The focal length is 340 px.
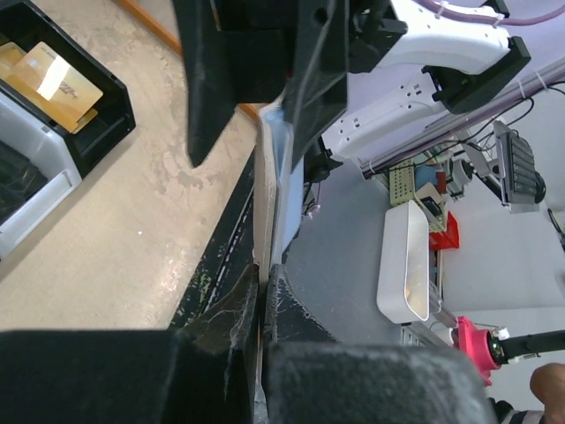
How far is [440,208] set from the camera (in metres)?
1.061

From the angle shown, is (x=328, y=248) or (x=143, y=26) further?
(x=328, y=248)

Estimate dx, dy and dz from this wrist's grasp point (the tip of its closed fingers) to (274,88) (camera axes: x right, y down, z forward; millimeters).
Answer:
(-1, -113, 91)

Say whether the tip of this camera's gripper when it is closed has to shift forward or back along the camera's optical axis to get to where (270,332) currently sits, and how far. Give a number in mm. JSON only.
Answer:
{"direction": "back", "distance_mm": 69}

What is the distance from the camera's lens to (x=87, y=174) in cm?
45.1

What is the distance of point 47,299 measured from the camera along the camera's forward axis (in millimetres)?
373

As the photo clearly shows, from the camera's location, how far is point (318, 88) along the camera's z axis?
0.201 meters

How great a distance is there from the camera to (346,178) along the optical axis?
0.916m

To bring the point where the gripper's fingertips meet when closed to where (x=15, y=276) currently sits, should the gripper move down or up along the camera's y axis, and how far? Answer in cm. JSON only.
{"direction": "down", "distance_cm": 4.0}

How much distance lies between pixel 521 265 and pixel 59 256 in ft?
10.300

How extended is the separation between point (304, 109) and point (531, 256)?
10.364 feet

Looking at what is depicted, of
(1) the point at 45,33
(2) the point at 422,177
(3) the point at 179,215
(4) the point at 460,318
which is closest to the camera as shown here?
(1) the point at 45,33

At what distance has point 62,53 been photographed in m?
0.423

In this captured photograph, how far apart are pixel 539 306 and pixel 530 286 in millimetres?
174

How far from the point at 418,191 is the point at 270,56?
3.215 feet

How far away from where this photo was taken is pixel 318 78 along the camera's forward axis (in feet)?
0.663

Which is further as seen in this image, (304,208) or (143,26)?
(304,208)

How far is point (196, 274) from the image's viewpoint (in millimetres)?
514

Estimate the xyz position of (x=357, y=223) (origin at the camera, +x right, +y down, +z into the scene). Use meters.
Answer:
(0.182, 0.020, 0.880)

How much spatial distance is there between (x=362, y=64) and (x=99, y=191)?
0.364m

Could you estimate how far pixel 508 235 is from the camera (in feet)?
9.620

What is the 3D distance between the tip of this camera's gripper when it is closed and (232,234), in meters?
0.450

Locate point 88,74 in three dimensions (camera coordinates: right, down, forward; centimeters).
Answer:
(-25.4, -18.0, 43.5)

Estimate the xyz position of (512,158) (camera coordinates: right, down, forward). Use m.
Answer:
(0.461, -0.115, 0.695)

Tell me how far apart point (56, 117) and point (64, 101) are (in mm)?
23

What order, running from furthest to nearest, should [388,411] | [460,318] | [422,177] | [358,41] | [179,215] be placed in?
1. [422,177]
2. [460,318]
3. [179,215]
4. [358,41]
5. [388,411]
